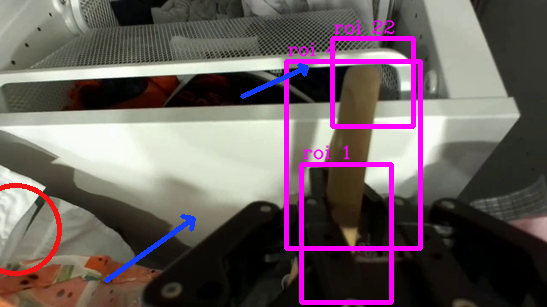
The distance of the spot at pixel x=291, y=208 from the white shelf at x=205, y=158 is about 17.0 centimetres.
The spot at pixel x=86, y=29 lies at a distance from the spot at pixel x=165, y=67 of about 28.8 centimetres.
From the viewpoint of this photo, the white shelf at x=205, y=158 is 28.4 centimetres away.
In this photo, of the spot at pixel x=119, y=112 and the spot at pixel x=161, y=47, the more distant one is the spot at pixel x=161, y=47.
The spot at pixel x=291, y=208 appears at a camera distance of 13.0 centimetres.
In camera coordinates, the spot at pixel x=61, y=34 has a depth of 44.9 centimetres.
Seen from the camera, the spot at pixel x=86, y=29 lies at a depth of 47.1 centimetres.
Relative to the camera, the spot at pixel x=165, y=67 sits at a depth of 28.2 centimetres.
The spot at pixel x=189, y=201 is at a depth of 37.3 centimetres.
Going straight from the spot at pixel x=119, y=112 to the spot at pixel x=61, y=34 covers 29.3 centimetres.
